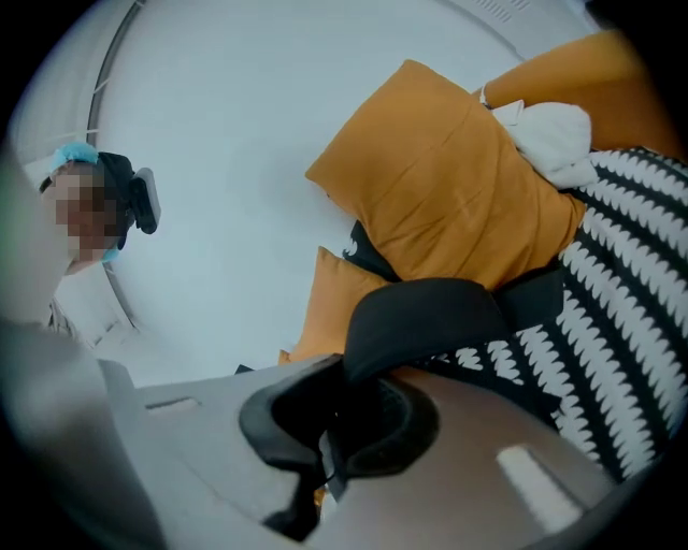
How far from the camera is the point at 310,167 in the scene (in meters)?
0.37

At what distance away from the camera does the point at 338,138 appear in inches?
11.45

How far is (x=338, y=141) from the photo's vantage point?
0.953 feet

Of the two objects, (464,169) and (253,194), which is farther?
(253,194)

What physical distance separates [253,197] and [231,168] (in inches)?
4.94

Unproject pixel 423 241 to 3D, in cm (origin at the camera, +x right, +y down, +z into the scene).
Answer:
(14.5, -6.3, 28.2)

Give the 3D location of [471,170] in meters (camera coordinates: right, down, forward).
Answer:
(0.201, -0.167, 0.193)

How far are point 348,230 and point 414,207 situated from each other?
250mm

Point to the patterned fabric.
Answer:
(622, 269)

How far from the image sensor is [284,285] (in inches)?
23.72

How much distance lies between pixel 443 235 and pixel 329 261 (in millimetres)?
260

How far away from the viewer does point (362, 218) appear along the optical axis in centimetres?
33.8

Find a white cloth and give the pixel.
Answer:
[547,134]

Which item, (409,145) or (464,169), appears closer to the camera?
(464,169)

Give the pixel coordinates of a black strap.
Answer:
[431, 313]

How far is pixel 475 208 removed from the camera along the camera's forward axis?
208 millimetres

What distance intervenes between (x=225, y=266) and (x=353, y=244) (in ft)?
1.75

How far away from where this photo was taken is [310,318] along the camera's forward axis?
0.46 metres

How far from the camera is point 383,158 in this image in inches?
10.02

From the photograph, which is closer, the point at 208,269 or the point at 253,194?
the point at 253,194
